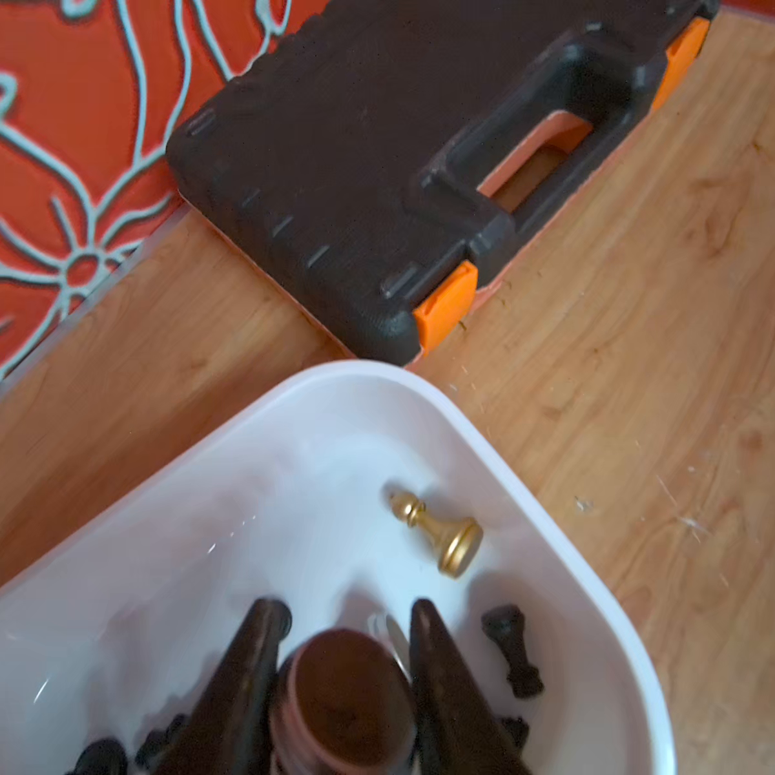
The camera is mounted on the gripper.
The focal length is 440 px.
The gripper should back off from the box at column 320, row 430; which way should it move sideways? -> right
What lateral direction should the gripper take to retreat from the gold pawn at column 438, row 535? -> left
